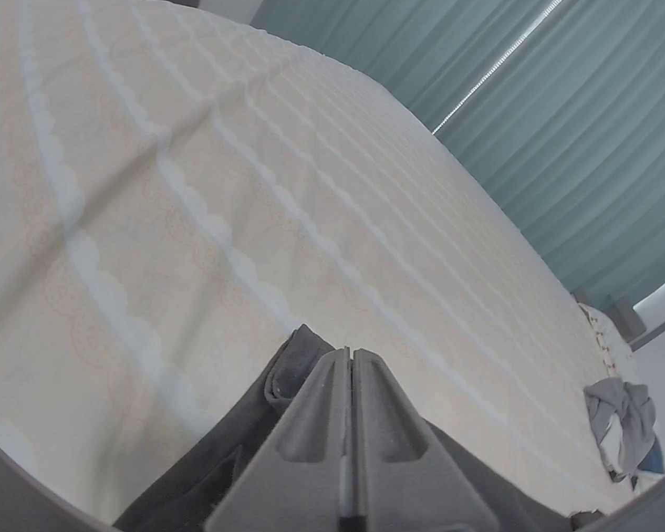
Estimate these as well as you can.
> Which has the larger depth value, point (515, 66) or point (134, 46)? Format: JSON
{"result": "point (515, 66)"}
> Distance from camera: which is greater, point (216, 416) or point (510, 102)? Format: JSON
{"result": "point (510, 102)"}
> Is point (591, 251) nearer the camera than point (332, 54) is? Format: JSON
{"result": true}
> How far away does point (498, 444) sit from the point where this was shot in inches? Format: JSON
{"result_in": 8.4}
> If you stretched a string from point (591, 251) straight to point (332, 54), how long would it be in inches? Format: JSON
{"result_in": 79.7}
